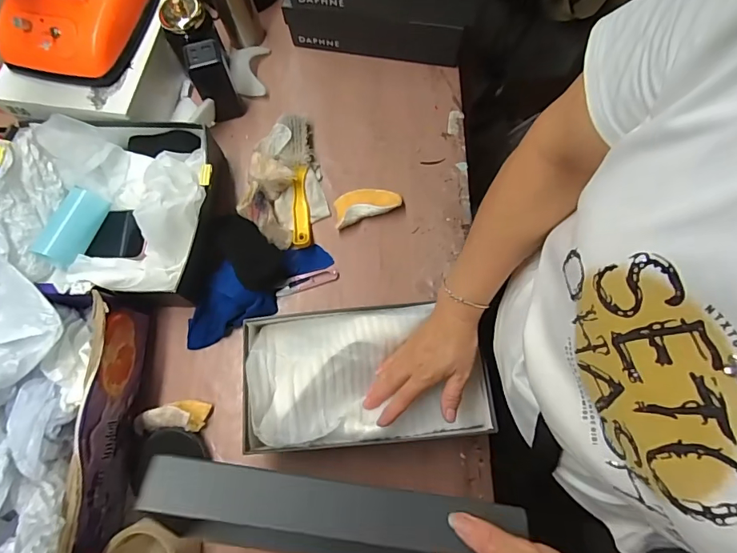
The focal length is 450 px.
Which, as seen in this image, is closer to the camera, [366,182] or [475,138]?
[366,182]

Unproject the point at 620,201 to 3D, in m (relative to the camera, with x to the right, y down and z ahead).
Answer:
(0.146, -0.045, 0.262)

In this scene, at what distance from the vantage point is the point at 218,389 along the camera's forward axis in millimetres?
638

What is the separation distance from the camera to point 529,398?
0.44m

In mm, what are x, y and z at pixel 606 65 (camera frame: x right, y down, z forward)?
(159, -142, 293)

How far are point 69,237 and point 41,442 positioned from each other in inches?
10.89

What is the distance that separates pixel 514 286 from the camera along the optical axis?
0.49 meters

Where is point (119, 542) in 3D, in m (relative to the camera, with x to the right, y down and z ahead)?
(-0.273, 0.287, 0.512)

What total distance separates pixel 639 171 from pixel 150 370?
2.061ft

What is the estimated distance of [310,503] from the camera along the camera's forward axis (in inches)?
14.57

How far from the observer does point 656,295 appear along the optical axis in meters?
0.25

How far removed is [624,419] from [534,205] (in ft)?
0.66

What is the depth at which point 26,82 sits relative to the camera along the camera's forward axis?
626 millimetres

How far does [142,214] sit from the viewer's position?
553 mm

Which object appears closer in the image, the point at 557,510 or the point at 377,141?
the point at 557,510

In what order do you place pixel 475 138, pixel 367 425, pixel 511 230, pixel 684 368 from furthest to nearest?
pixel 475 138 > pixel 367 425 > pixel 511 230 > pixel 684 368

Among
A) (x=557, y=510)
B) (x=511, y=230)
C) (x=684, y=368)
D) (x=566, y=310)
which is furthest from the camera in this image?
(x=557, y=510)

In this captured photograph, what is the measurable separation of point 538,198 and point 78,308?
564 millimetres

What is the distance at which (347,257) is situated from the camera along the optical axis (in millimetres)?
677

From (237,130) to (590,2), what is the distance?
0.68 metres

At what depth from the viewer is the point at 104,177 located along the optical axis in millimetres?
665

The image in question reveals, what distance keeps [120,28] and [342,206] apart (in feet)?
1.32
